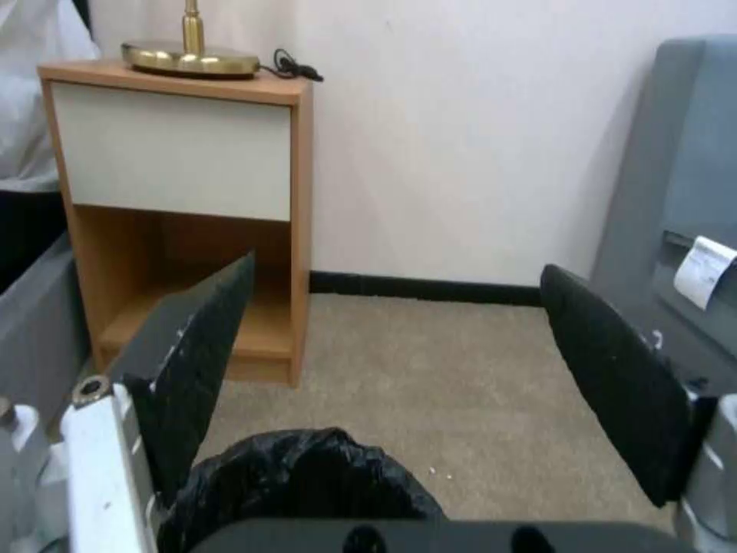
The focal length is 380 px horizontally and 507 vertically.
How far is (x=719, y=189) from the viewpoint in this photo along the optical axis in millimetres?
846

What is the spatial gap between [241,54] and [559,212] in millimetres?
864

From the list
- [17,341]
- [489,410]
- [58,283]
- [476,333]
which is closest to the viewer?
[17,341]

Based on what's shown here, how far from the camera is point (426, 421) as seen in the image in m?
0.748

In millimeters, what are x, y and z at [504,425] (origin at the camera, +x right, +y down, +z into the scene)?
(281, 229, 762)

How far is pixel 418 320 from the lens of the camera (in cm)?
101.3

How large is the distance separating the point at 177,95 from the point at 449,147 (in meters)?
0.641

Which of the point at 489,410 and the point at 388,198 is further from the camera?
the point at 388,198

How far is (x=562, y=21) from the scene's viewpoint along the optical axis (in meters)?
0.886

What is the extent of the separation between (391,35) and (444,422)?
2.182ft

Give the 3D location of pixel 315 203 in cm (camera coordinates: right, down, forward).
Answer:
(-13.7, -14.5, 99.8)

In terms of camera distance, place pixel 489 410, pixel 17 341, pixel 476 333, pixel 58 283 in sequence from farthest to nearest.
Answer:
1. pixel 476 333
2. pixel 489 410
3. pixel 58 283
4. pixel 17 341

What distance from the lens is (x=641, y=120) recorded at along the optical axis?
0.929m

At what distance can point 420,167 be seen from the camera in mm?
982

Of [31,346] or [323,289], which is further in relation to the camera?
[323,289]

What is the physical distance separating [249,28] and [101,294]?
1.756ft

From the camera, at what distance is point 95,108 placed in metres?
0.578

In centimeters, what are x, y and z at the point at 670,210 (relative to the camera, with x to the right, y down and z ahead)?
(70.6, -11.4, 86.1)

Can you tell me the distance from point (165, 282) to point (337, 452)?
756 mm

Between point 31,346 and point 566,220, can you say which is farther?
point 566,220

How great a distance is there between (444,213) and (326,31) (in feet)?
1.494

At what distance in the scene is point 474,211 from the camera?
1.027 m

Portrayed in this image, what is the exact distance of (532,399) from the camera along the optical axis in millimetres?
826
